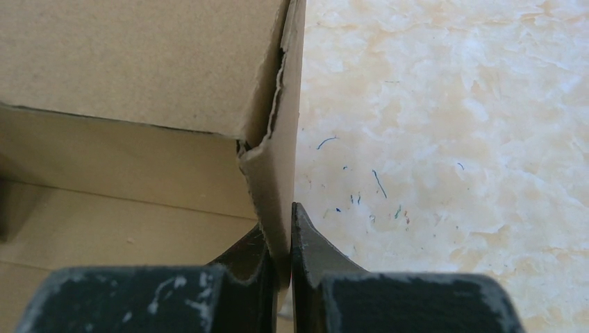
### depth from camera for the surface at (542, 168)
Report lengths in cm. Format: JSON
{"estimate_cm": 23.0}

### how far between the surface at (542, 168) and the surface at (401, 261)
Report lengths in cm. Format: JSON
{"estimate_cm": 13.5}

### How far back from the lens is the surface at (392, 19) (cm)? Format: JSON
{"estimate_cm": 30.2}

### camera to the surface at (532, 176) distance pls
Report lengths in cm. Format: JSON
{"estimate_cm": 22.7}

### Give me the depth of the surface at (372, 260). Report lengths in cm. Format: JSON
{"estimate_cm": 21.2}

### What distance separates the surface at (503, 243) from the camera (cm)? Format: JSON
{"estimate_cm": 21.0}

### Determine the distance from the surface at (503, 243) to the surface at (372, 260). Report lengths in cm. Format: JSON
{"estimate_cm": 9.3}

